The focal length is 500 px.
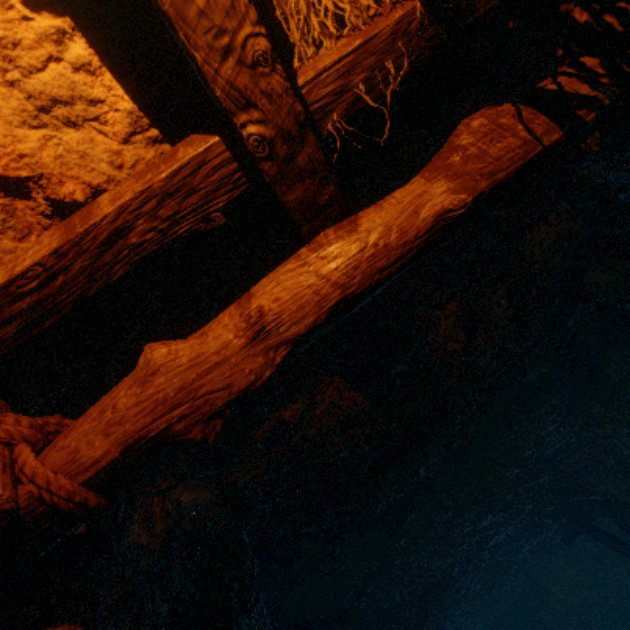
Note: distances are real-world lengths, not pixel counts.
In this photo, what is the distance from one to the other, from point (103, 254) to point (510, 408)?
5.10 metres

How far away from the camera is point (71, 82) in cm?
204

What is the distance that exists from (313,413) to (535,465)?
16.2 feet

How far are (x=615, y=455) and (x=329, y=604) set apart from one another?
485 centimetres

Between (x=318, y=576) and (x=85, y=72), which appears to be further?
(x=318, y=576)

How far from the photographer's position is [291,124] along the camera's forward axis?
6.56 ft

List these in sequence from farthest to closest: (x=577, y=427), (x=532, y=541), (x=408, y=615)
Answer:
1. (x=532, y=541)
2. (x=408, y=615)
3. (x=577, y=427)

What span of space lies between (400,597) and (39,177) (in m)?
7.68

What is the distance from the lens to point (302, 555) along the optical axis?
17.8ft

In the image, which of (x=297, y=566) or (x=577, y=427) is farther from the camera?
(x=577, y=427)

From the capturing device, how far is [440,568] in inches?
308

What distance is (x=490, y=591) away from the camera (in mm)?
10232

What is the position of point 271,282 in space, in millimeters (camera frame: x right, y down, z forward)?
(-183, -150, 2208)

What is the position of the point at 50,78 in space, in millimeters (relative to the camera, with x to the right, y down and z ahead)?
(-1036, -939, 2003)

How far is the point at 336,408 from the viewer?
4.12 m

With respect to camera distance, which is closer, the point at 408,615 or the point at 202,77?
the point at 202,77

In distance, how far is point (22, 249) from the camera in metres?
2.11

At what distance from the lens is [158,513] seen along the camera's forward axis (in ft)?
12.2

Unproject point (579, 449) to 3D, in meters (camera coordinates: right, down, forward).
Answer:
(4.18, 2.10, 7.73)

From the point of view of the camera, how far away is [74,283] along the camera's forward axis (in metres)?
2.14

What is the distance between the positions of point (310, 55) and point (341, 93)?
20cm

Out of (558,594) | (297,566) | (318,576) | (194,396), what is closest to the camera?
(194,396)

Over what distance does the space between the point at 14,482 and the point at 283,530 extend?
11.2 ft
